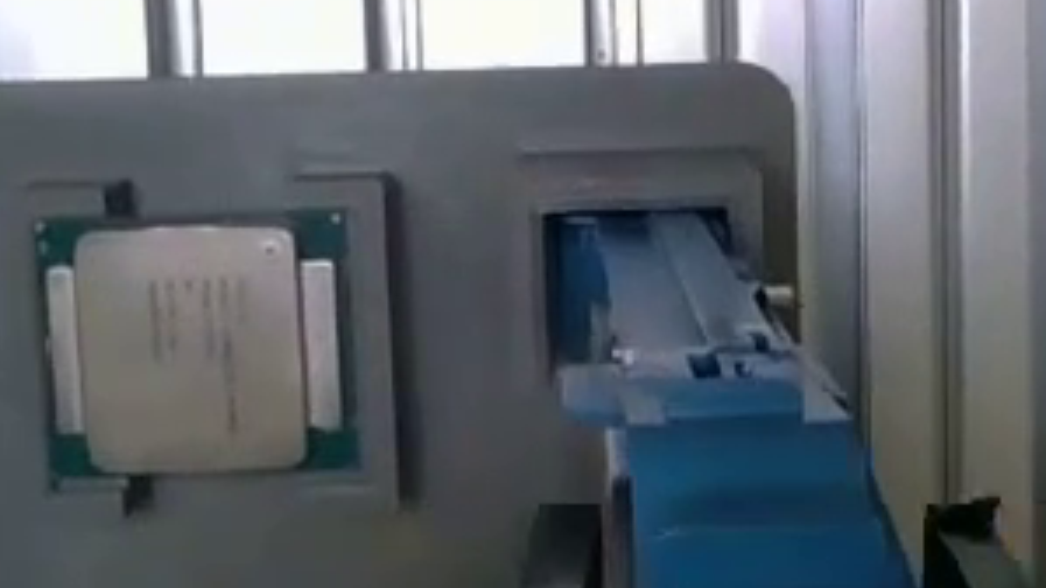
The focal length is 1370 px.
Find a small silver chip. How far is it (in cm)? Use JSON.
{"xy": [187, 313], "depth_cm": 22.8}
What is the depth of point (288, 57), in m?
0.24
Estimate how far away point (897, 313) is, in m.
0.25
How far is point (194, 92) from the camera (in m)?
0.24
